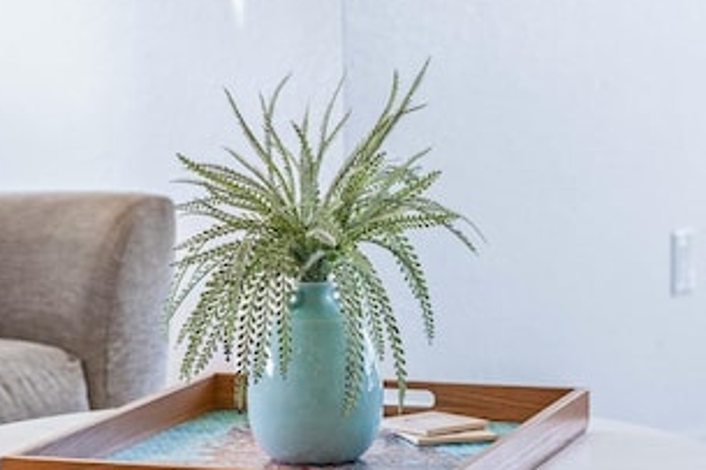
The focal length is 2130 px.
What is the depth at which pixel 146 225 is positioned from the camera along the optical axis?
292 centimetres

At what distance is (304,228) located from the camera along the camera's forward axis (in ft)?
6.40

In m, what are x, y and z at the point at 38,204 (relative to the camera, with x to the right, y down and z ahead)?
(-0.45, -0.04, 3.01)

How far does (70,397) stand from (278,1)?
744mm

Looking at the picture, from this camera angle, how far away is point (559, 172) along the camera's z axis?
3.62 m

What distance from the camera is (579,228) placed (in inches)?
144

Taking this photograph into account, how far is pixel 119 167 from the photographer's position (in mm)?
3470

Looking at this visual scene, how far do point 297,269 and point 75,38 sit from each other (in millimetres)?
1655

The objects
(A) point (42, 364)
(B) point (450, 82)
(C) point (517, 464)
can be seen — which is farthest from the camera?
(B) point (450, 82)

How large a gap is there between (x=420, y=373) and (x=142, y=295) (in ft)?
1.87

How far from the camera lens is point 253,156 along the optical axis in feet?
10.9

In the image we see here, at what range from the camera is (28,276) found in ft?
9.75

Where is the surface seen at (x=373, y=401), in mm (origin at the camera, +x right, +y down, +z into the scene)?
(19, 154, 1965)

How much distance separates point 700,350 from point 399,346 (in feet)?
6.77

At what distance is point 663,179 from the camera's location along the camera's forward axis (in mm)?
3862

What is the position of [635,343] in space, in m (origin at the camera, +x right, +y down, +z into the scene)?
(0.50, 0.19, 3.81)

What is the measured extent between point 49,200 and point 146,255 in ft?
0.61

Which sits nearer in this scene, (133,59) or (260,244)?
(260,244)

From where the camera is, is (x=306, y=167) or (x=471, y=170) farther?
(x=471, y=170)

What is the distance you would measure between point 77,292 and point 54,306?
0.14 ft

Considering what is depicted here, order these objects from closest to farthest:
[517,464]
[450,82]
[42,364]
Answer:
[517,464], [42,364], [450,82]

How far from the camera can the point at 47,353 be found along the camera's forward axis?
2.88 metres

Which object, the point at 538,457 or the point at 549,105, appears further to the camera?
the point at 549,105
